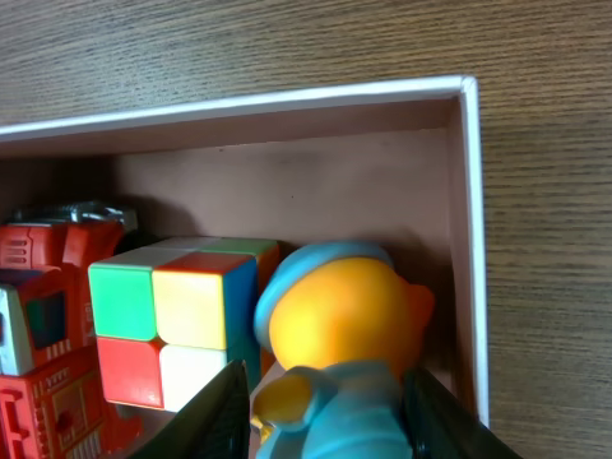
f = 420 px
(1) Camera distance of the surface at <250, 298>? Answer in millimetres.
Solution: 140
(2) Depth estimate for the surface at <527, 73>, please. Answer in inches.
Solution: 5.4
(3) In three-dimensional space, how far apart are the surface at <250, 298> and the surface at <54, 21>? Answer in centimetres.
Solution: 15.6
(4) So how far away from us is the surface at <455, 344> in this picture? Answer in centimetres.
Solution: 15.4
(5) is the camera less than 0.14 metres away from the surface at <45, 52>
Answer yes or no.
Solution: no
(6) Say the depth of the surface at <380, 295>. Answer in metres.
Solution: 0.114
